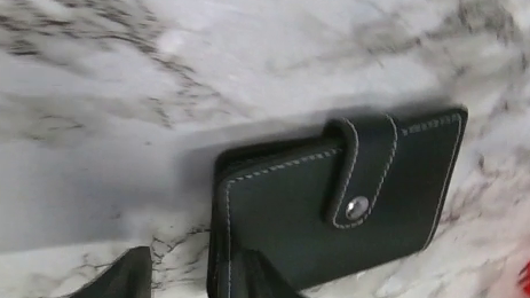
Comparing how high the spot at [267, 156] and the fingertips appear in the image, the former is higher.
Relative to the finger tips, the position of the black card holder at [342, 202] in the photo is higher.
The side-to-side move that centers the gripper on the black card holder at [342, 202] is 51 millimetres to the right.
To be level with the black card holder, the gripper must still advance 19 millimetres.
